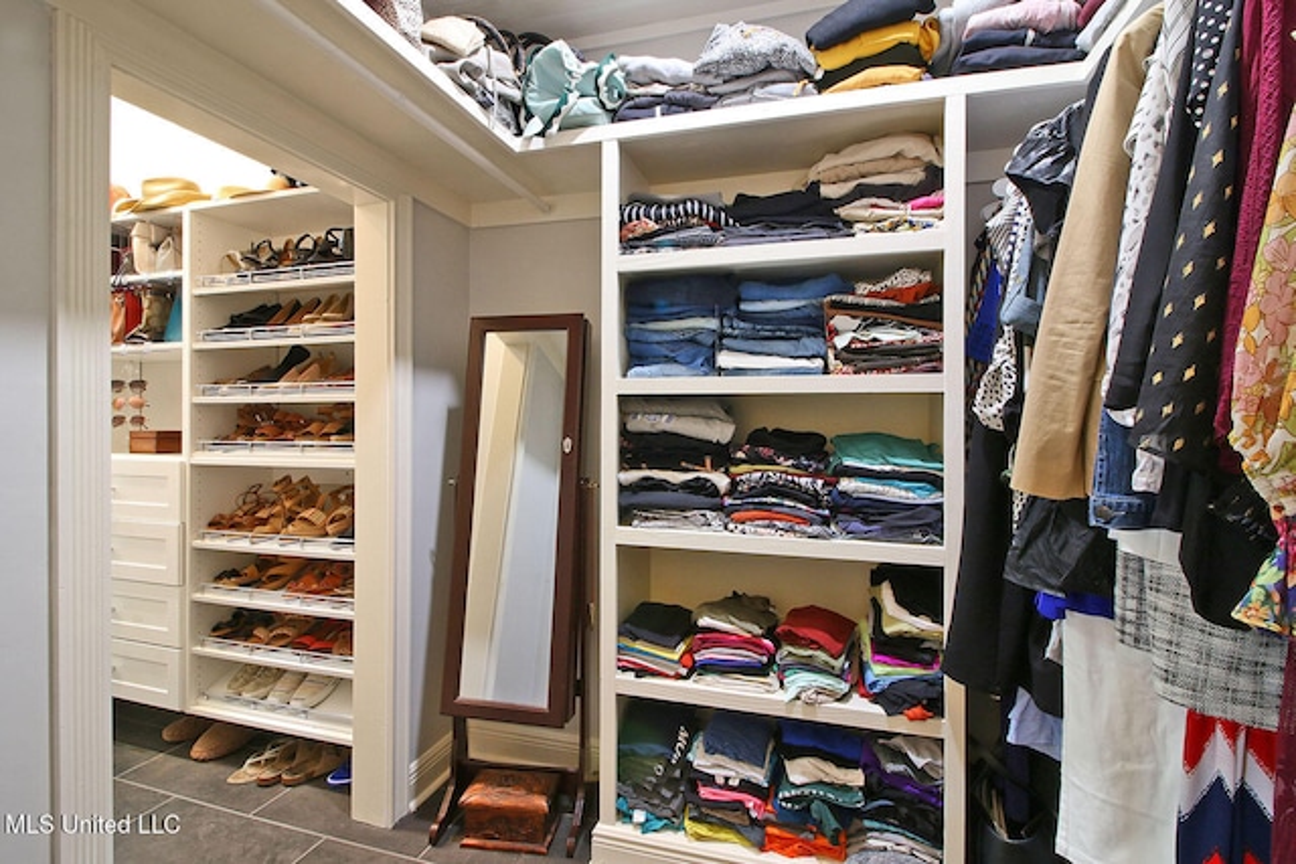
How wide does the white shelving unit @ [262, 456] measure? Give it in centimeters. ~57.6 centimeters.
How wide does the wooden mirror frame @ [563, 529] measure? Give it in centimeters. ~35.5 centimeters.
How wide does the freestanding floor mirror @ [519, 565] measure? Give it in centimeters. ~38.0 centimeters.
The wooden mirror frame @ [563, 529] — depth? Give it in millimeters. ~1991 millimeters.
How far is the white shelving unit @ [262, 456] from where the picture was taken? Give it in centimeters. ~226.8 centimeters.
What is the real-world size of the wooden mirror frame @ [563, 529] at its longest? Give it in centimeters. ~117.2 centimeters.
